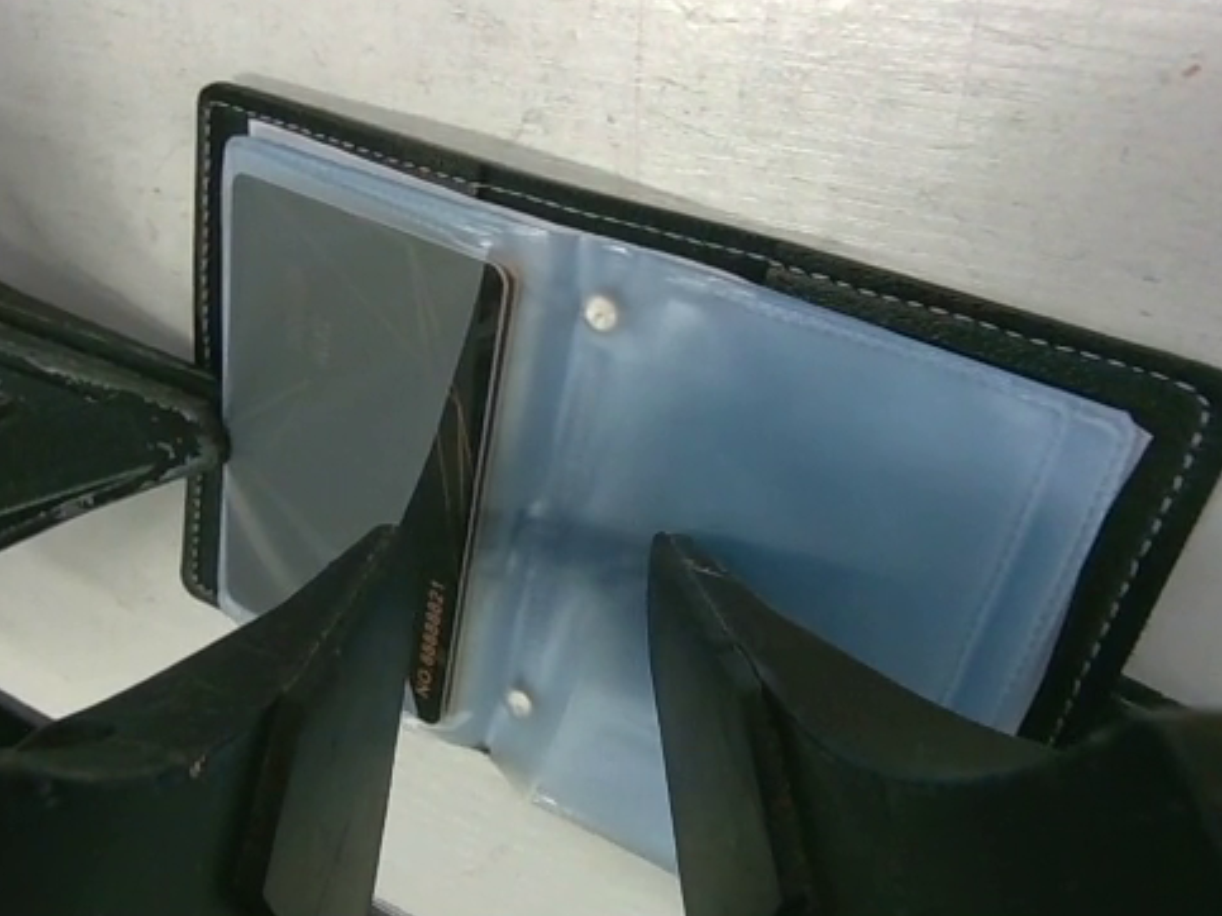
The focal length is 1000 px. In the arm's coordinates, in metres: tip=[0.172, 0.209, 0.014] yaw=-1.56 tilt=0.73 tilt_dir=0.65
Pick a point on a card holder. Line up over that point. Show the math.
Card holder: pixel (962, 484)
Spot straight below the gripper: (556, 528)
Error right in the image: about 0.057 m
Error up in the image: about 0.018 m
Image right, in the arm's axes = (cos(yaw), sin(yaw)) = (cos(-1.56), sin(-1.56)) = (0.011, -1.000)
Image up, in the arm's axes = (-sin(yaw), cos(yaw)) = (1.000, 0.011)
Move = error right * image right + error up * image up = 0.057 * (0.011, -1.000) + 0.018 * (1.000, 0.011) = (0.019, -0.057) m
Goal = tip + move = (0.172, 0.209) + (0.019, -0.057) = (0.191, 0.152) m
Distance to move = sqrt(0.019^2 + (-0.057)^2) = 0.060 m
Lined up before moving (within 0.02 m)? 0.060 >= 0.02, so no
